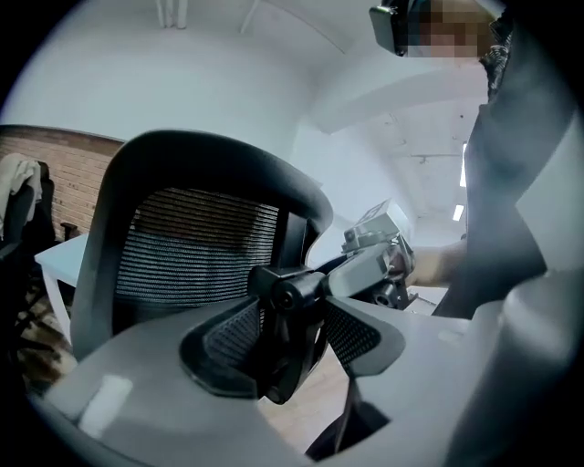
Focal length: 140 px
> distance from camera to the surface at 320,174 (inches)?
47.8
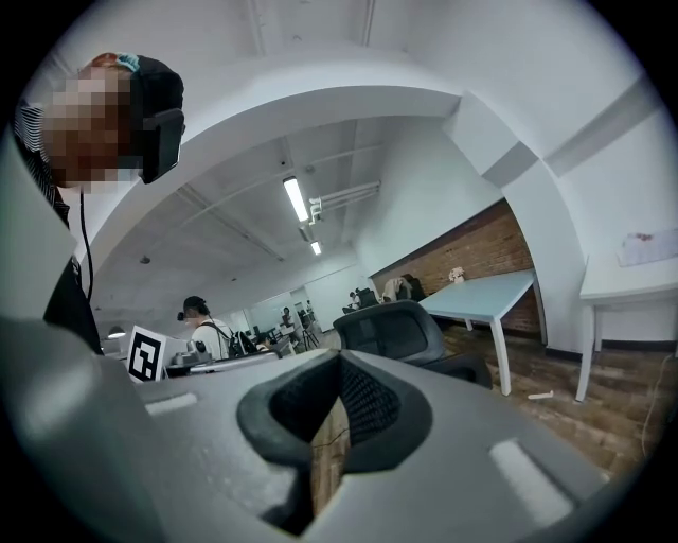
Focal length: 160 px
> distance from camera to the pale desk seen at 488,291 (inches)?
44.3
